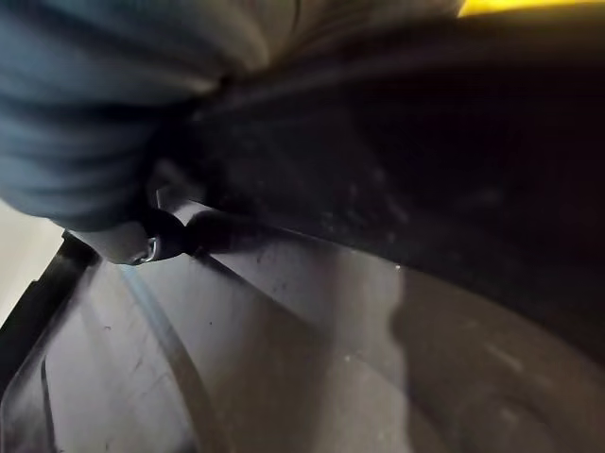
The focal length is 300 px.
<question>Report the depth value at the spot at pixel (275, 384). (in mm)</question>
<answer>about 73 millimeters</answer>
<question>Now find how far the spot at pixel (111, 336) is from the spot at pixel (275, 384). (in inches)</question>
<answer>about 3.2 inches</answer>
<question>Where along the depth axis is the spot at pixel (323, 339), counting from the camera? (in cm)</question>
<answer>about 7.1 centimeters</answer>
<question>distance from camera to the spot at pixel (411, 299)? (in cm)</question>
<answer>about 6.4 centimeters</answer>
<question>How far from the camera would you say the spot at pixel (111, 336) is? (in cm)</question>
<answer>about 11.9 centimeters</answer>
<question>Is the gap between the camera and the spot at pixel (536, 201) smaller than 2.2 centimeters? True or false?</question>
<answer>false</answer>
